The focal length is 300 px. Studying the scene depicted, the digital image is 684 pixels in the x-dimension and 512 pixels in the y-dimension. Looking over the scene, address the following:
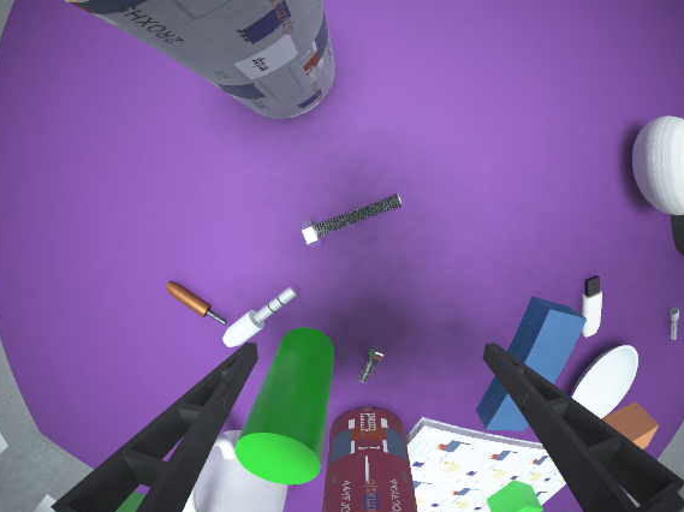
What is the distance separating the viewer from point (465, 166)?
0.497ft

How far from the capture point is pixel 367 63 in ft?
0.46

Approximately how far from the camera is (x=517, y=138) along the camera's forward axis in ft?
0.48

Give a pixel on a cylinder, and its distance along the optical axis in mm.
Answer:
(290, 411), 107 mm

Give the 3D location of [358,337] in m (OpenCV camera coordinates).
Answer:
(0.010, 0.049, 0.178)

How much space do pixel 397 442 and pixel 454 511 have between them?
17.0 cm

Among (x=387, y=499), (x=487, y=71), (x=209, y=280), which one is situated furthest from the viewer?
(x=209, y=280)

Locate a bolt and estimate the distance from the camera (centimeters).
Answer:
[370,363], 17.4 centimeters

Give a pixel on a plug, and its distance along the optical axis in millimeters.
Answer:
(255, 320), 168 millimeters

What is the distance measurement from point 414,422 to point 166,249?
8.11 inches

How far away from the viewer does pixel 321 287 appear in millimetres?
171

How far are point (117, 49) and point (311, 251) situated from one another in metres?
0.20

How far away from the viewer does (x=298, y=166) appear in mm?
156

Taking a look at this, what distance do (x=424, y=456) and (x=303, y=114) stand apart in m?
0.24

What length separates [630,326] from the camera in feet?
0.56

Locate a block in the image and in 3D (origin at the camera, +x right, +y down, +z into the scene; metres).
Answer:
(540, 351), at (0.121, 0.058, 0.152)

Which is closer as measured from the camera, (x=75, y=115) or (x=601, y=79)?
(x=601, y=79)

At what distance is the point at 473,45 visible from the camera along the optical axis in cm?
13.4

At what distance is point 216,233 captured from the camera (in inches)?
6.56

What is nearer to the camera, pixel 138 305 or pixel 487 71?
pixel 487 71

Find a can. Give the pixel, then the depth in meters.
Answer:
[369,484], 0.124 meters

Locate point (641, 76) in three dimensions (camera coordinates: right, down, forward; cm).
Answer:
(23.0, -14.1, 12.2)
